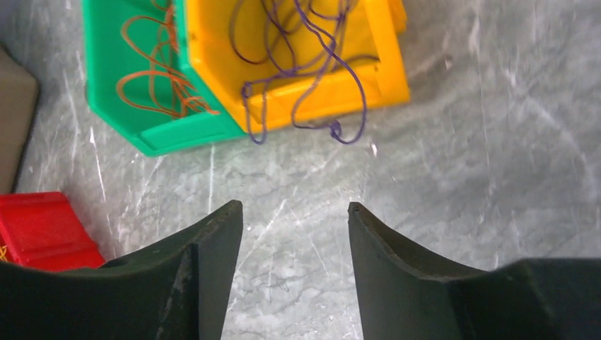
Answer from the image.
1. I'd like to know the distance between the green bin near [184, 130] and the yellow bin near [386, 64].
roughly 167mm
2. Looking at this photo, is the yellow bin near [386, 64] or the spot at pixel [458, 67] farther from where the picture was taken?
the spot at pixel [458, 67]
3. Between the spot at pixel [458, 67] and the spot at pixel [560, 103], how far is it?
roughly 58mm
4. Of the spot at pixel [504, 154] and the green bin near [184, 130], which has the smaller depth?
the spot at pixel [504, 154]
